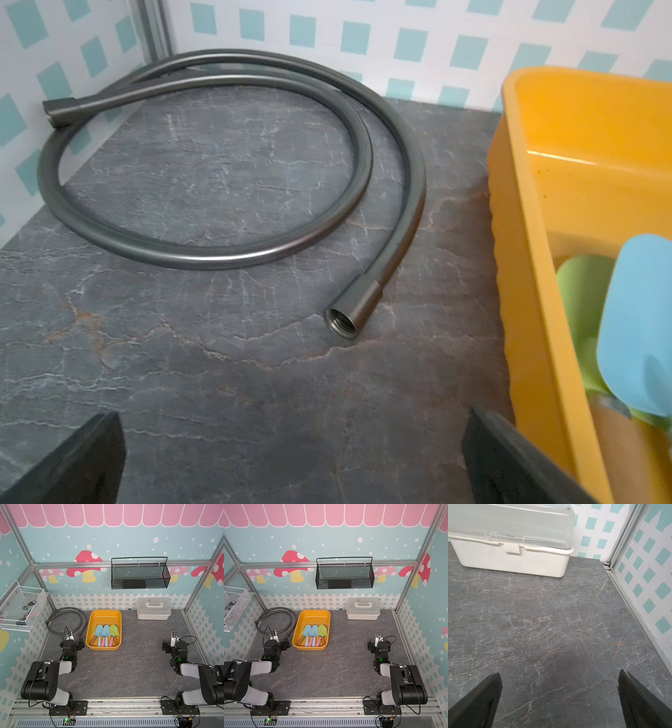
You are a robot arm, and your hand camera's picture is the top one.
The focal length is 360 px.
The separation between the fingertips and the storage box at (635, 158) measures fourteen inches.
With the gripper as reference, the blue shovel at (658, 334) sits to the right.
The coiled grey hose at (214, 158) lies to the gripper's left.
